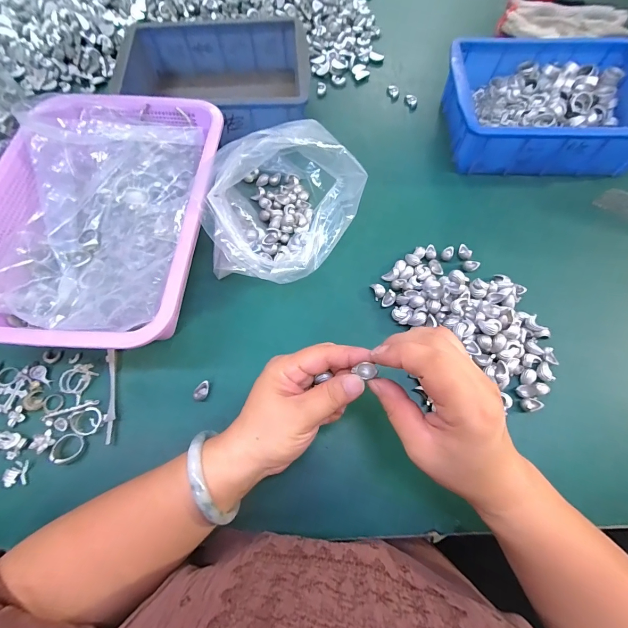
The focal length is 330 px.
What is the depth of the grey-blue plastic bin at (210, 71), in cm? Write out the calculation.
Edges: (108, 86), (310, 79)
Physical size ≈ 28.7 cm
Apparent size = √((310 − 108)² + (86 − 79)²) = 202 px
Depth = focal length × physical size / apparent size = 330 × 28.7 / 202 = 46.9 cm
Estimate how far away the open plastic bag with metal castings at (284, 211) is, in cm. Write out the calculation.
Edges: (205, 202), (360, 202)
Physical size ≈ 16.7 cm
Apparent size = 360 − 205 = 155 px
Depth = focal length × physical size / apparent size = 330 × 16.7 / 155 = 35.6 cm
